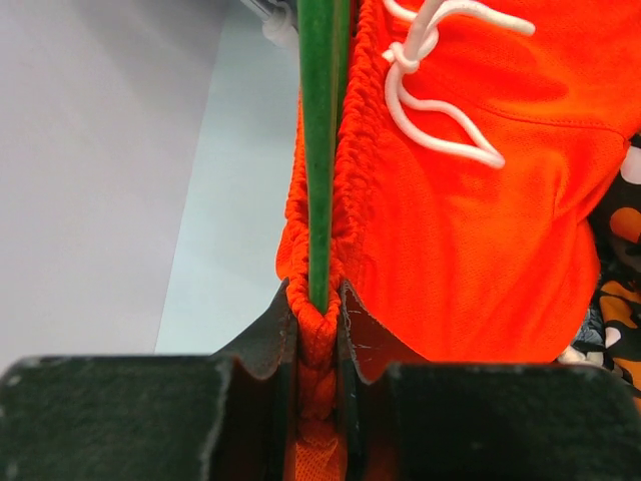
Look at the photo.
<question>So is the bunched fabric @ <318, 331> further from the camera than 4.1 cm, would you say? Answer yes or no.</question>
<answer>Yes</answer>
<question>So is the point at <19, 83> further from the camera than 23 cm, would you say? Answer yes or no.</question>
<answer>Yes</answer>
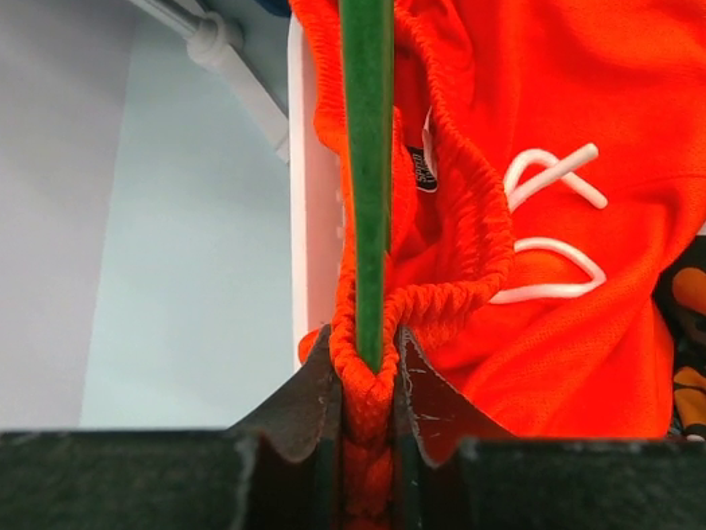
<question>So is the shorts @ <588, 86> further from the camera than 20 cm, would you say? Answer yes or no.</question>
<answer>Yes</answer>
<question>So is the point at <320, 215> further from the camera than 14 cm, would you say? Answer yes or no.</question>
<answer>Yes</answer>
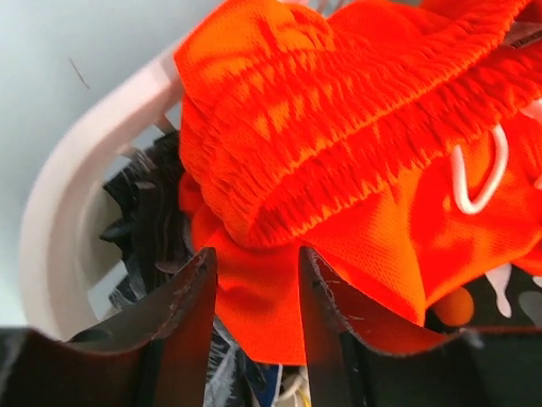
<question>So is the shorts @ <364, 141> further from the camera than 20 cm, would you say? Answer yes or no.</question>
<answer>No</answer>
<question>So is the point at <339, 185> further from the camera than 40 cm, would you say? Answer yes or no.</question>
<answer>No</answer>
